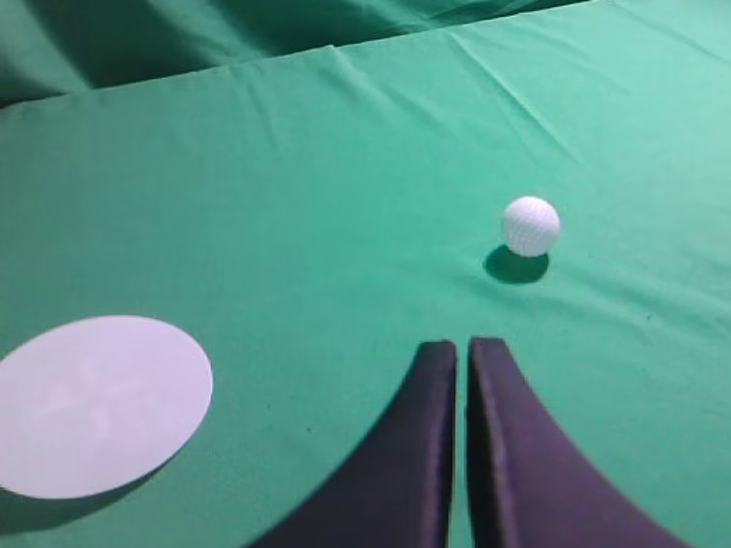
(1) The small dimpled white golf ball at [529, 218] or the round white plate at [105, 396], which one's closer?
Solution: The round white plate
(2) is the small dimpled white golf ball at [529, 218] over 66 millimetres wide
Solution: Nope
